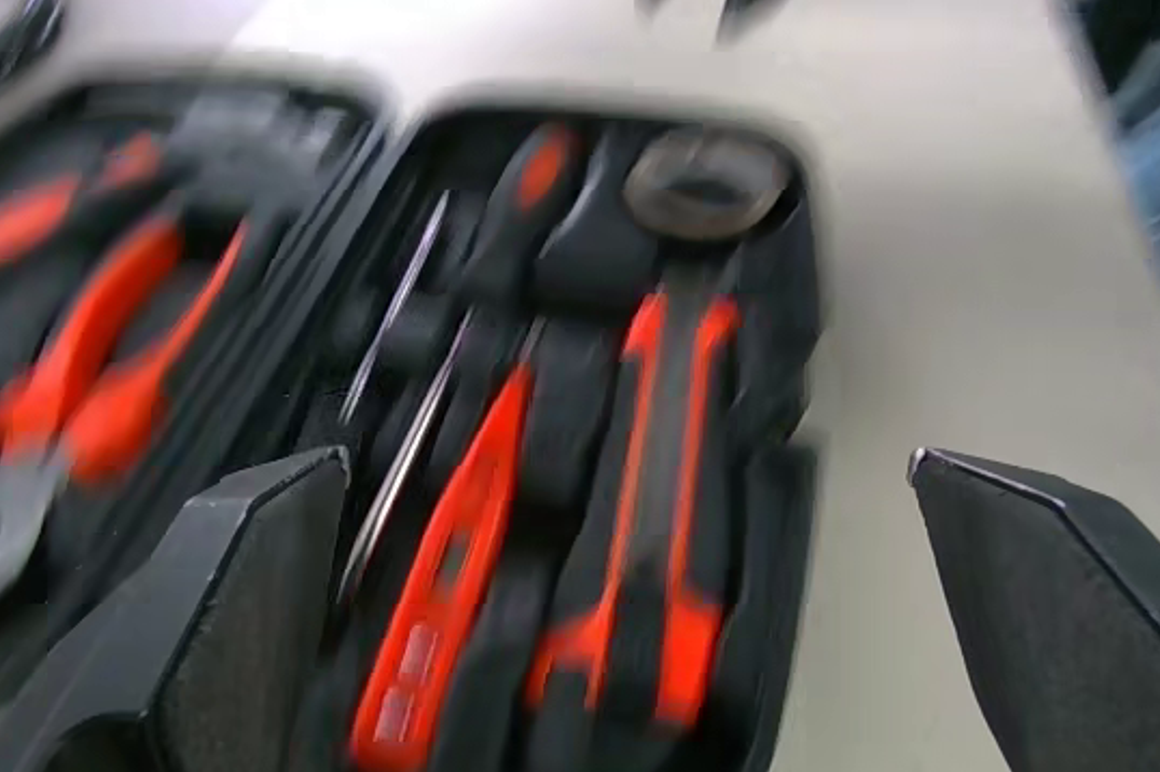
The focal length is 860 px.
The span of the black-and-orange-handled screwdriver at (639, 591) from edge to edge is 32 mm.
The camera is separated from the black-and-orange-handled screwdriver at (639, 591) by 183 mm.
